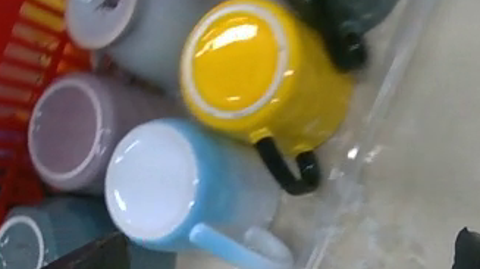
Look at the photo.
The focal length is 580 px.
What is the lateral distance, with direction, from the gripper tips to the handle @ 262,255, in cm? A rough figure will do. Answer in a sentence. In the left-right direction, the handle @ 262,255 is displaced from the claw by 2 cm to the left.
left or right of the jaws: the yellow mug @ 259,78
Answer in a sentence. Relative to my fingers, the yellow mug @ 259,78 is on my left.
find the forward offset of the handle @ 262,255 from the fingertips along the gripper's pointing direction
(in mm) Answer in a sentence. The approach-axis offset between the TCP and the handle @ 262,255 is 119 mm.
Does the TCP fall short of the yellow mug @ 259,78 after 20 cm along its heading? no
